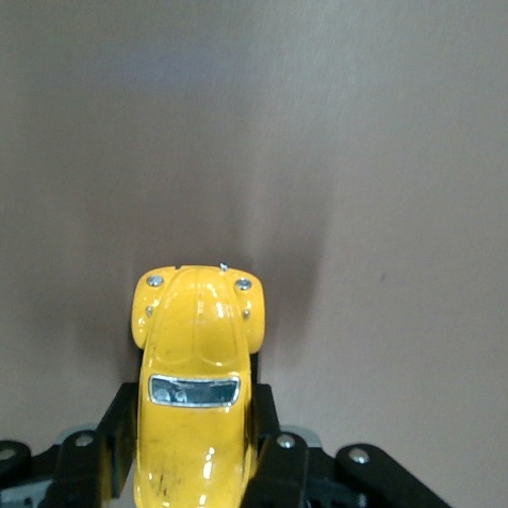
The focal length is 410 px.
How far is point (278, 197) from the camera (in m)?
0.156
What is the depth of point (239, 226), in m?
0.157
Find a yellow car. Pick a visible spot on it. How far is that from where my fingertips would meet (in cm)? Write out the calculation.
Where the fingertips would meet: at (198, 407), depth ≈ 16.4 cm
Yellow car: at (197, 320), depth ≈ 13.6 cm
Forward = object depth - fingertip depth = 13.6 - 16.4 = -2.8 cm
Right of the fingertips ≈ 0.2 cm
Down from the fingertips ≈ -3.9 cm
Distance = √(forward² + right² + down²) = √((-2.8)² + 0.2² + (-3.9)²) = 4.8 cm
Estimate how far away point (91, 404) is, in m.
0.164
